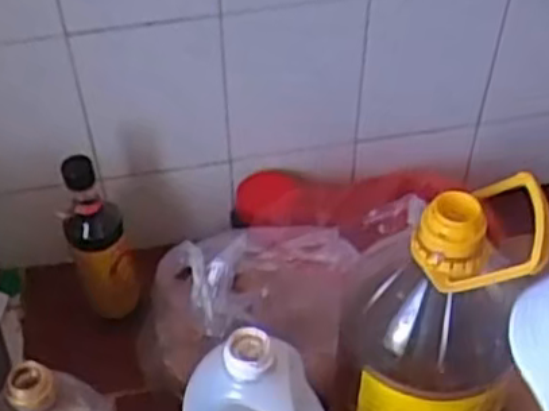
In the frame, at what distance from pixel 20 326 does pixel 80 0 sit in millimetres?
395

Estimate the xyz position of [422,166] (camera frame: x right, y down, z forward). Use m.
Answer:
(0.176, -0.046, 1.015)

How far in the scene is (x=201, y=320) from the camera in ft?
2.45

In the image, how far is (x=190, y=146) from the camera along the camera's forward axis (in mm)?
919

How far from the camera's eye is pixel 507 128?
986 millimetres

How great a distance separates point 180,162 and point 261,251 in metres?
0.14

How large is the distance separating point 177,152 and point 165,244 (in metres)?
0.13

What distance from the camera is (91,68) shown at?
2.714ft

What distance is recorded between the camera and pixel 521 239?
3.191 feet

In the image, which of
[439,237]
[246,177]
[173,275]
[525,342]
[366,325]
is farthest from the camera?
[246,177]

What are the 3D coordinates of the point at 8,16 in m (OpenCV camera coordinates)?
(-0.241, -0.171, 0.771)

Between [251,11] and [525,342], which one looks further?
[251,11]

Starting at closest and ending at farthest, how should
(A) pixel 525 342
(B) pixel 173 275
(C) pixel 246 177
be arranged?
(A) pixel 525 342, (B) pixel 173 275, (C) pixel 246 177

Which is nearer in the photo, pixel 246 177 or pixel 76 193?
pixel 76 193

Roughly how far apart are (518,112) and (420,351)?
16.61 inches

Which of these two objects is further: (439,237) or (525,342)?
(439,237)

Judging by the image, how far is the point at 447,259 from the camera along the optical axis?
61.6 cm

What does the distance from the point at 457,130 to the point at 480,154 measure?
5.9 centimetres

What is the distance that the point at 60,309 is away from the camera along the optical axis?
0.97m

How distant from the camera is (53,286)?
3.222 ft

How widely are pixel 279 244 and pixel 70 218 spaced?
219 millimetres

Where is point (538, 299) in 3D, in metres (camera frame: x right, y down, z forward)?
(0.128, 0.046, 0.409)

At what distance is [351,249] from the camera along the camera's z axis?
0.85 metres
